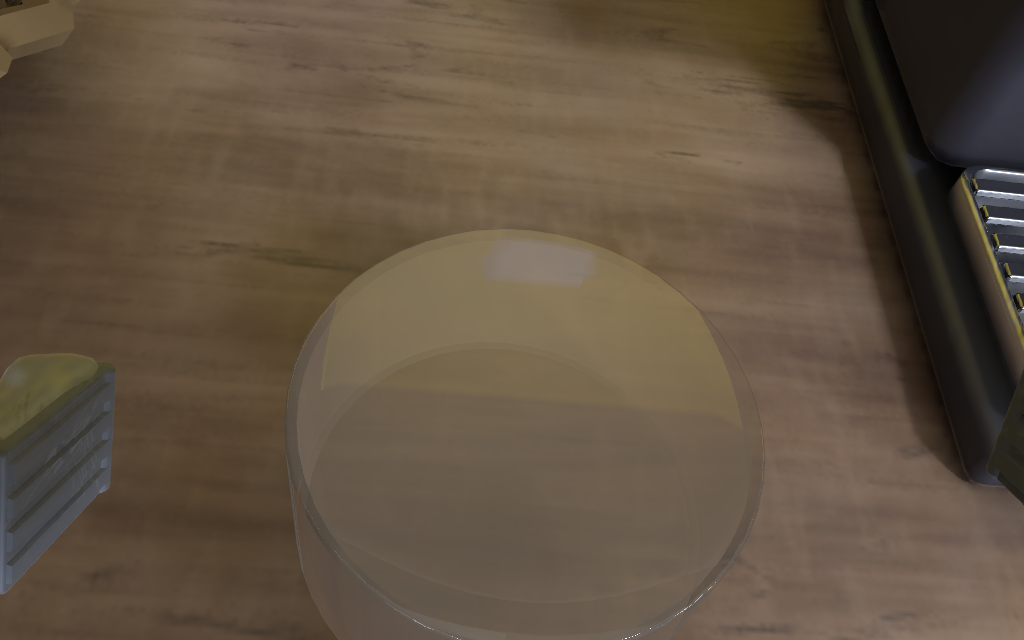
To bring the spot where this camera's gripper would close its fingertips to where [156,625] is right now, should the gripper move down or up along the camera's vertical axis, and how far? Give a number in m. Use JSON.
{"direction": "down", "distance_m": 0.043}

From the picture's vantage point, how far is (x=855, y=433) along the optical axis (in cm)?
27.3

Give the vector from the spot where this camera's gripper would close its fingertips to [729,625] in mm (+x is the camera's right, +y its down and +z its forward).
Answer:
(50, 49, 89)

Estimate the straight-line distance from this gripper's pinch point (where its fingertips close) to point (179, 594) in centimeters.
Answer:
11.7

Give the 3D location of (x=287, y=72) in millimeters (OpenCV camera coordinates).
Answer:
(-78, -86, 330)

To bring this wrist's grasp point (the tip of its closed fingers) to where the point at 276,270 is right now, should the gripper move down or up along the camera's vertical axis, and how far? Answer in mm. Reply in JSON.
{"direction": "up", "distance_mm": 41}

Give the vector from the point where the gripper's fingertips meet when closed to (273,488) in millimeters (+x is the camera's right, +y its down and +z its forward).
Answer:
(-64, 16, 94)

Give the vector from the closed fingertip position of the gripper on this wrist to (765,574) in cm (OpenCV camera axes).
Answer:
(6.1, 3.9, 9.9)

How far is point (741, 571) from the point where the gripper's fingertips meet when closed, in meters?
0.119

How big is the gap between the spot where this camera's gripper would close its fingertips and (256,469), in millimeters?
119

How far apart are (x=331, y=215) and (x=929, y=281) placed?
0.611 feet

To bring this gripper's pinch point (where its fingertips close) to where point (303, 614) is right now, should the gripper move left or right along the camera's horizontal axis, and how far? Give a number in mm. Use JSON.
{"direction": "left", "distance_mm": 53}

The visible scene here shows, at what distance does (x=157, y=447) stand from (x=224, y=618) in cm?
4.9

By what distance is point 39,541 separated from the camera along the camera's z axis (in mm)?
122

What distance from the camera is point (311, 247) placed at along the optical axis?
0.937 feet

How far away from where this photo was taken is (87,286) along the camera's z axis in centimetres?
26.7

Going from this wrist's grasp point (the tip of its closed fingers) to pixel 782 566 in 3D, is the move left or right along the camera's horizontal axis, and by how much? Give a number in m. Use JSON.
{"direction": "right", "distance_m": 0.066}

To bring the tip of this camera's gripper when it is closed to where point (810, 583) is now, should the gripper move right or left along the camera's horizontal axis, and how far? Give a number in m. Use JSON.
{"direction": "right", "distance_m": 0.073}

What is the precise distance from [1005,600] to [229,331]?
0.220 meters

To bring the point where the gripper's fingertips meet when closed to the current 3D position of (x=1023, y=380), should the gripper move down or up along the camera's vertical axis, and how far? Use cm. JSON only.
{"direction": "up", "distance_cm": 1.8}
